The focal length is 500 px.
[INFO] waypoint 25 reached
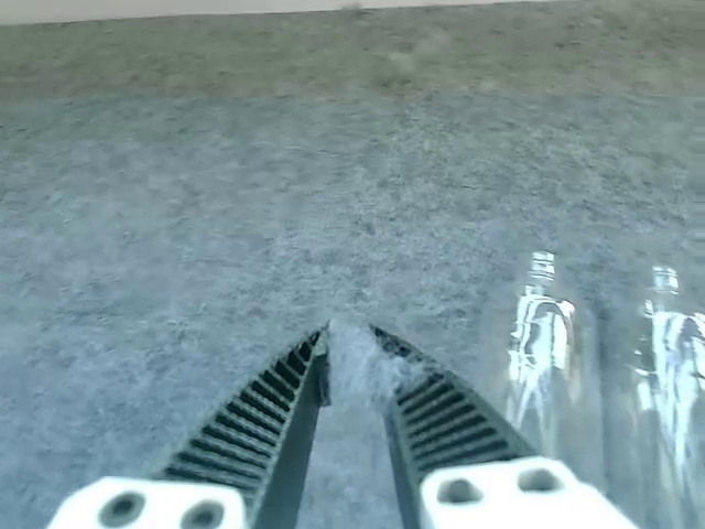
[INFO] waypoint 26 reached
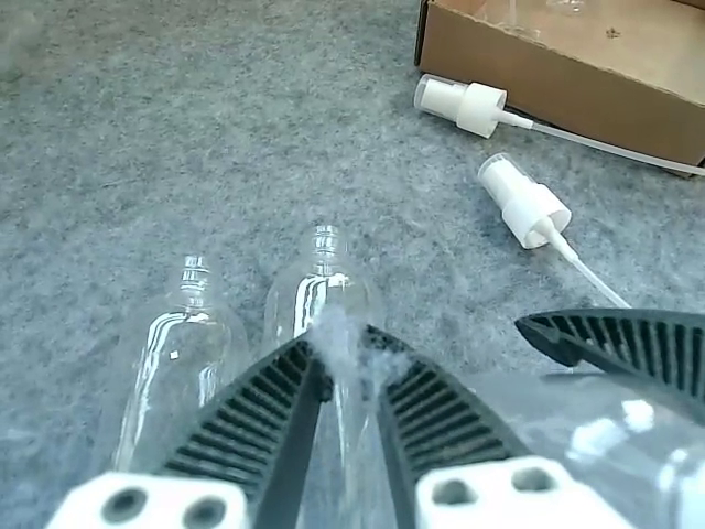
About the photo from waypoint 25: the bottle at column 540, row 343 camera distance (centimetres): 20
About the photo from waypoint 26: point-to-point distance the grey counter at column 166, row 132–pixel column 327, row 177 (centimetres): 8
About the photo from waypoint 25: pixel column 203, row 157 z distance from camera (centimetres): 29
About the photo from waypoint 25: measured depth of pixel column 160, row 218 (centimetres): 26
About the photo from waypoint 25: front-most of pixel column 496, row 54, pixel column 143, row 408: pixel column 143, row 408
